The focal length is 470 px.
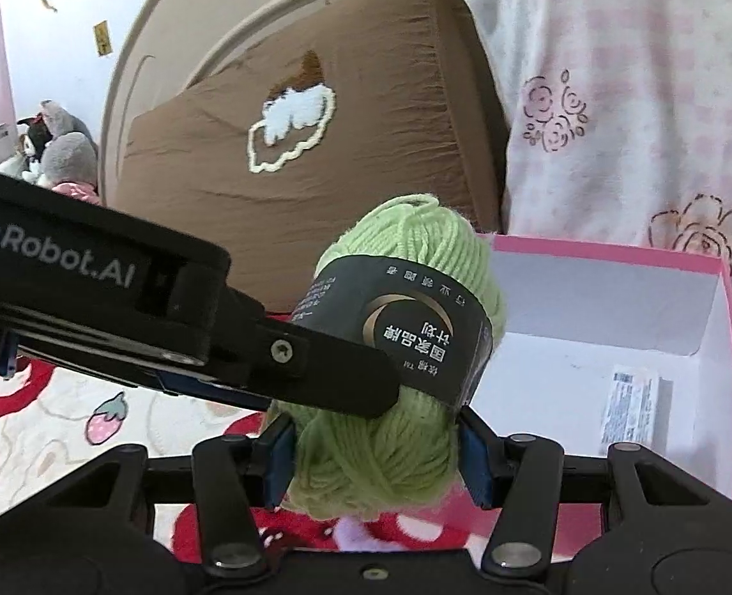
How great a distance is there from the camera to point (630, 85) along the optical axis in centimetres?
33.8

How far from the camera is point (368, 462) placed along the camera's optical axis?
0.117 metres

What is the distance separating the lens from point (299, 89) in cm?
52.4

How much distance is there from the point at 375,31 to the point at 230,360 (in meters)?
0.479

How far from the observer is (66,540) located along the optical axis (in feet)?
0.174

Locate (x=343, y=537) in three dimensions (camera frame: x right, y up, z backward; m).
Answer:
(-0.017, -0.179, -0.328)

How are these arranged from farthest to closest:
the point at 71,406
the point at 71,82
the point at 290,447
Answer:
the point at 71,82
the point at 71,406
the point at 290,447

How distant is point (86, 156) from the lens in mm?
1155

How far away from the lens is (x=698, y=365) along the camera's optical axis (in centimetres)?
35.8

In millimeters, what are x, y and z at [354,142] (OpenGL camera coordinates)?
(-12, 166, -495)

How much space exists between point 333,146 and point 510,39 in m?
0.222

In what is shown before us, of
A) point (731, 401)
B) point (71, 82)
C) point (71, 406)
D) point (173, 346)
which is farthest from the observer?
point (71, 82)

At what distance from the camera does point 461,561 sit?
57mm

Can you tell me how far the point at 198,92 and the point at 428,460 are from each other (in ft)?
2.472

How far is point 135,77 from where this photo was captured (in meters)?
0.842

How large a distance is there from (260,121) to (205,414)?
361mm

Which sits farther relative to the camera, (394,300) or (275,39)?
(275,39)

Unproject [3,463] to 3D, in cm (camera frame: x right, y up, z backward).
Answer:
(-48.4, -21.5, -47.4)

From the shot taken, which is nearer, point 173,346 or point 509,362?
point 173,346

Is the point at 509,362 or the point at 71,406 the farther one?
the point at 71,406

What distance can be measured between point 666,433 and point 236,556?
0.390 metres

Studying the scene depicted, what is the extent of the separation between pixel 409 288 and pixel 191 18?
79.1 cm

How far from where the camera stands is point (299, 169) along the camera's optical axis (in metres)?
0.537
